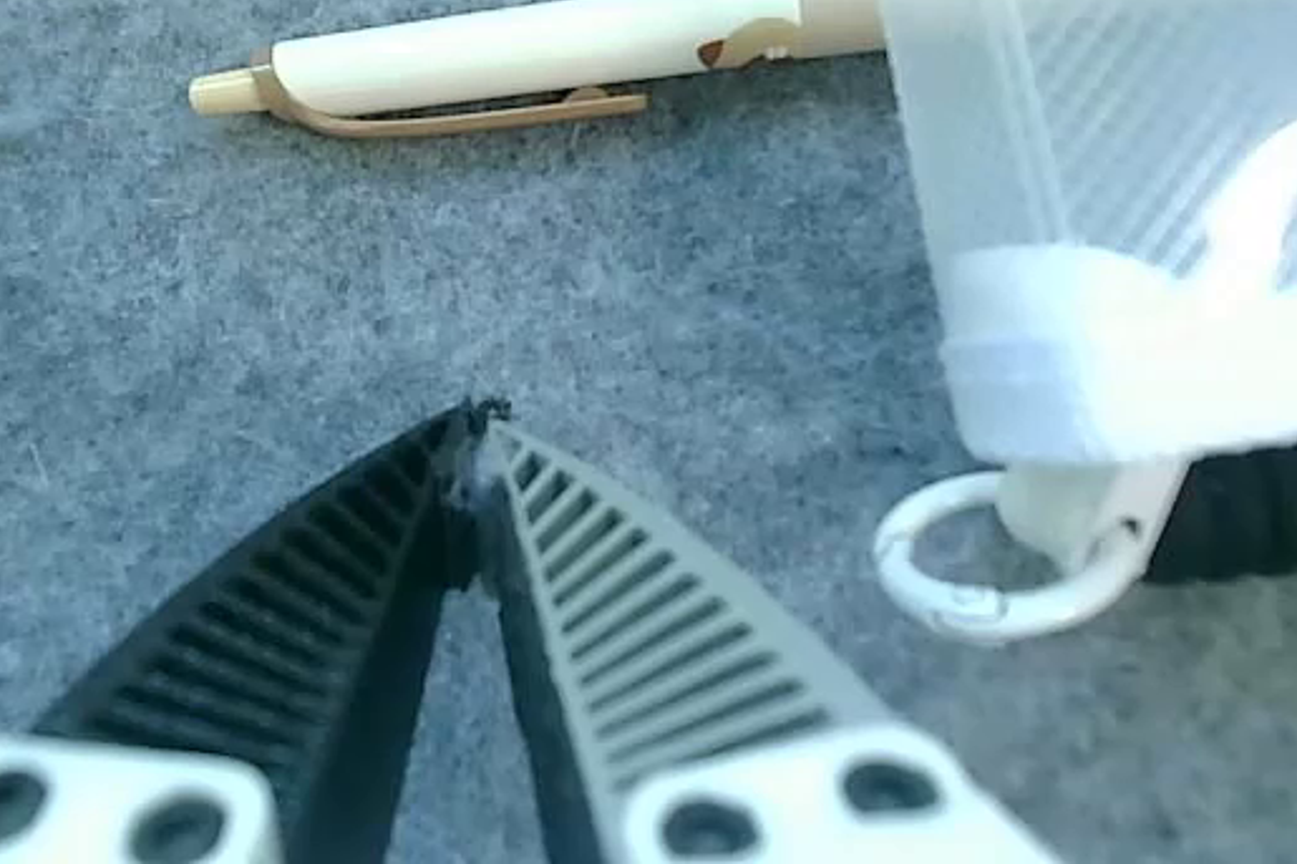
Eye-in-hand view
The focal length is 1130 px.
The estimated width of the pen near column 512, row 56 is 0.014 metres.
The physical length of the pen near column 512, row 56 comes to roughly 0.083 metres.
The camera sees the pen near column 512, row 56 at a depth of 0.133 metres.
